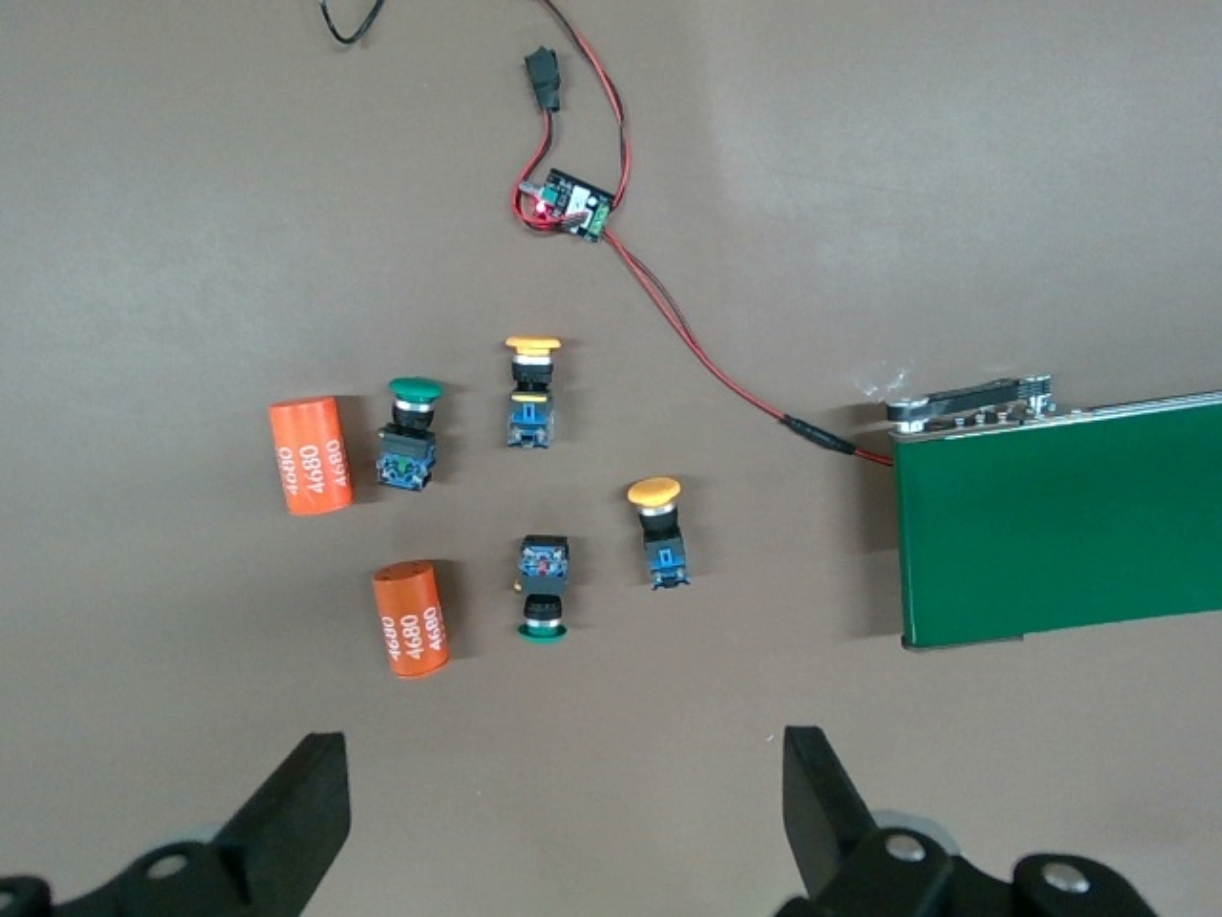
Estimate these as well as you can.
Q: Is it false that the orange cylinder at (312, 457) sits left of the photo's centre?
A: No
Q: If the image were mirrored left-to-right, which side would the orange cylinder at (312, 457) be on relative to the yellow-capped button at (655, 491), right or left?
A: Right
